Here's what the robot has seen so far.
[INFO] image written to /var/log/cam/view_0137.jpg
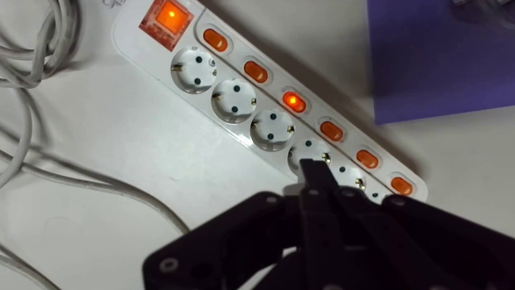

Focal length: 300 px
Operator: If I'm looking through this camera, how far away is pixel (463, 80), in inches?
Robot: 11.4 in.
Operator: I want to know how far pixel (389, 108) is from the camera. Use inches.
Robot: 11.7 in.
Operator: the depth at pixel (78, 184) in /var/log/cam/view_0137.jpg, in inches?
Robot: 12.3 in.
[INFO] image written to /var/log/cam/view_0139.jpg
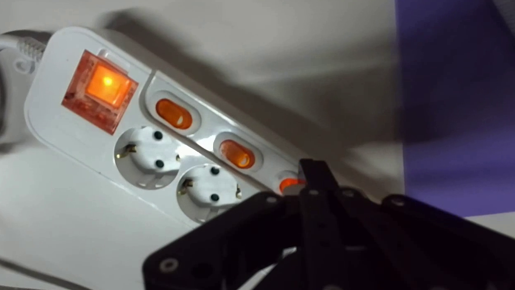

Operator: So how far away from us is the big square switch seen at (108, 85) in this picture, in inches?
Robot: 6.5 in.
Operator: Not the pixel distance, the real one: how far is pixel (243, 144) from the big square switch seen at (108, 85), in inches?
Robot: 3.2 in.
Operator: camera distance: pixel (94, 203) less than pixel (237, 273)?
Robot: No.
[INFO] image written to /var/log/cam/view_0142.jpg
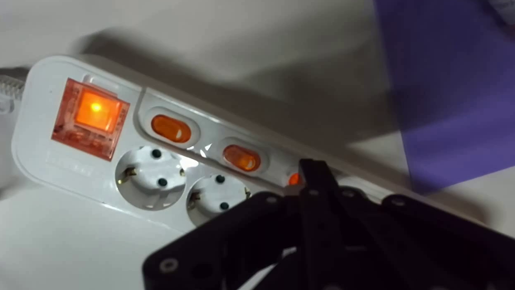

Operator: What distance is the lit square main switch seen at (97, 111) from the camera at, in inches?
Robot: 6.4 in.
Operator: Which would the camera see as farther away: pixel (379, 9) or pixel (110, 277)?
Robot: Pixel (110, 277).
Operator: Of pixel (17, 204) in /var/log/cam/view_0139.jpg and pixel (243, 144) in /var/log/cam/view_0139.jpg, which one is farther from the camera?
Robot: Pixel (17, 204) in /var/log/cam/view_0139.jpg.
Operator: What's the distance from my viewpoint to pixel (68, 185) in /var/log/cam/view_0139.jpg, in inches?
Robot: 9.1 in.
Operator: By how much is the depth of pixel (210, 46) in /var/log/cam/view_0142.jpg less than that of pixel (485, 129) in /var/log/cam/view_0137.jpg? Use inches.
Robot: 4.3 in.
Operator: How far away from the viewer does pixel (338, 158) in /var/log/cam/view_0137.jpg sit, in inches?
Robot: 10.7 in.
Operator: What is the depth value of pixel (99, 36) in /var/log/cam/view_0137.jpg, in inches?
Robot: 11.4 in.
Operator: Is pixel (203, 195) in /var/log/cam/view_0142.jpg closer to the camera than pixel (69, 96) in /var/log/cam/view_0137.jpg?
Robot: Yes.
